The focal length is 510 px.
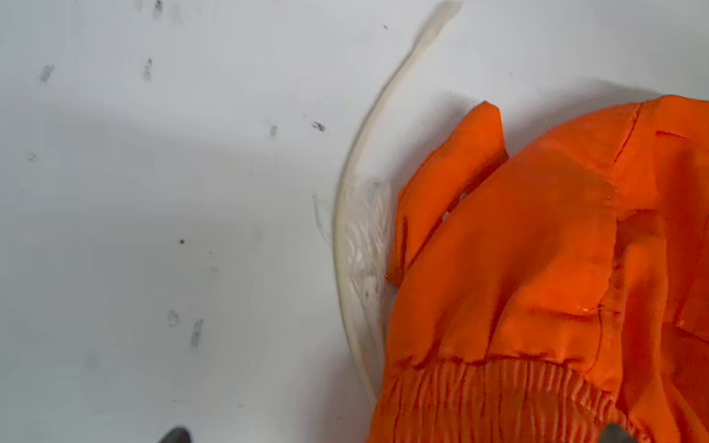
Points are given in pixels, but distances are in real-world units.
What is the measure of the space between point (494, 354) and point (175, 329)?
123mm

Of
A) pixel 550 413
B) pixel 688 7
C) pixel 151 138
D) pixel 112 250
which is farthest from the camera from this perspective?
pixel 688 7

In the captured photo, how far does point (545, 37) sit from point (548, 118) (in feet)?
0.232

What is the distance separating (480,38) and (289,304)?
0.213 metres

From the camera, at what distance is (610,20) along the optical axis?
39.2 cm

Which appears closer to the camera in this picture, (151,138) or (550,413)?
(550,413)

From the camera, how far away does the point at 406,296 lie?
22.2cm

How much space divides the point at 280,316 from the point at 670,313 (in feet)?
0.605

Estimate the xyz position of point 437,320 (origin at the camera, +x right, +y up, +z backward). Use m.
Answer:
(0.035, -0.037, -0.212)

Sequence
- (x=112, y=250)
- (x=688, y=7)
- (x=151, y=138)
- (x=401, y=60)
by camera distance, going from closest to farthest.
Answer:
(x=112, y=250)
(x=151, y=138)
(x=401, y=60)
(x=688, y=7)

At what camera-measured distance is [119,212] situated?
0.715ft

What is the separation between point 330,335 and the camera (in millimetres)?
230

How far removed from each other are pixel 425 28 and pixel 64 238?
0.226m

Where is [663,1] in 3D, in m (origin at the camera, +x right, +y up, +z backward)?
(0.288, 0.190, -0.434)

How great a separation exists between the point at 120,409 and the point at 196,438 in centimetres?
2.8

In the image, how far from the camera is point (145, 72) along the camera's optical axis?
242mm

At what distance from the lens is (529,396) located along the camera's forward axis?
0.180 metres

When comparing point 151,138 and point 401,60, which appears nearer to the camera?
point 151,138

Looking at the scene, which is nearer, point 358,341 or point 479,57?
point 358,341

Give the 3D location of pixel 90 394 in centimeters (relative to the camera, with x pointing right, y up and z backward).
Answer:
(-9.1, -5.5, -19.5)

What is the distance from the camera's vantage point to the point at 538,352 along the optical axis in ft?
0.637

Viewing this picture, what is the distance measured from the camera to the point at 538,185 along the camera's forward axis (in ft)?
0.750

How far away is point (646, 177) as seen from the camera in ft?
0.929
